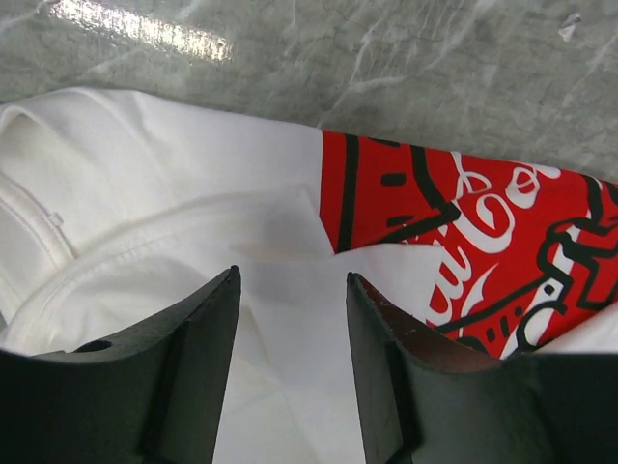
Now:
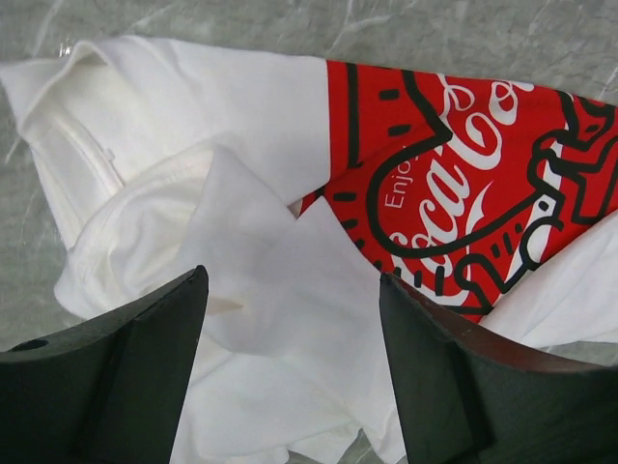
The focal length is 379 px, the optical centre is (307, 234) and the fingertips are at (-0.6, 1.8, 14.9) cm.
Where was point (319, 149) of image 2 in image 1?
[307, 225]
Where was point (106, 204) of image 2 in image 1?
[52, 277]
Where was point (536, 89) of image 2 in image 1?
[562, 175]
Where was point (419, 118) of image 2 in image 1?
[425, 196]
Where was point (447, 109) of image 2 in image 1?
[459, 196]
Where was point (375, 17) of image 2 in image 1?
[387, 78]
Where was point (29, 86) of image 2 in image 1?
out of view
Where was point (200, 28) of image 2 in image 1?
[173, 78]
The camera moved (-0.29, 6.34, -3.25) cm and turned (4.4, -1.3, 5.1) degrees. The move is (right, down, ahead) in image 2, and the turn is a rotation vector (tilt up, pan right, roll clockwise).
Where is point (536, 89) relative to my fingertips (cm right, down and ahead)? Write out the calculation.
In image 1: (562, 175)
Lens distortion: small
With the camera's turn undone = (562, 175) rotated by (-4.4, 1.3, -5.1) degrees = (567, 181)
Shift in y = 181 - 89 = 92 px
Pixels from centre = 181 - 234 = -53 px
Depth = (focal length * move down - pixels from centre * move ahead) / shift = (379 * 6.34 - (-53) * (-3.25)) / 92 = (2402.86 - 172.25) / 92 = 2230.61 / 92 = 24.2 cm
Right of the camera ~ 14.8 cm
Down from the camera ~ -9.4 cm
From the fingertips = (right, down, depth) - fingertips = (14.8, -9.4, 24.2) - (-0.6, 1.8, 14.9) = (15.4, -11.2, 9.3) cm
Between the fingers? no
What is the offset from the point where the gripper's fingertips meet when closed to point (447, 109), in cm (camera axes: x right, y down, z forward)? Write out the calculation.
In image 1: (459, 196)
Lens distortion: small
With the camera's turn undone = (459, 196) rotated by (-4.4, 1.3, -5.1) degrees = (465, 211)
Shift in y = 211 - 109 = 102 px
Pixels from centre = 211 - 234 = -23 px
Depth = (focal length * move down - pixels from centre * move ahead) / shift = (379 * 6.34 - (-23) * (-3.25)) / 102 = (2402.86 - 74.75) / 102 = 2328.11 / 102 = 22.8 cm
Right of the camera = (x - centre x) * depth / focal length = (447 - 307) * 22.8 / 379 = 8.4 cm
Down from the camera = (y - centre y) * depth / focal length = (109 - 234) * 22.8 / 379 = -7.5 cm
From the fingertips = (right, down, depth) - fingertips = (8.4, -7.5, 22.8) - (-0.6, 1.8, 14.9) = (9.0, -9.3, 7.9) cm
Between the fingers? no
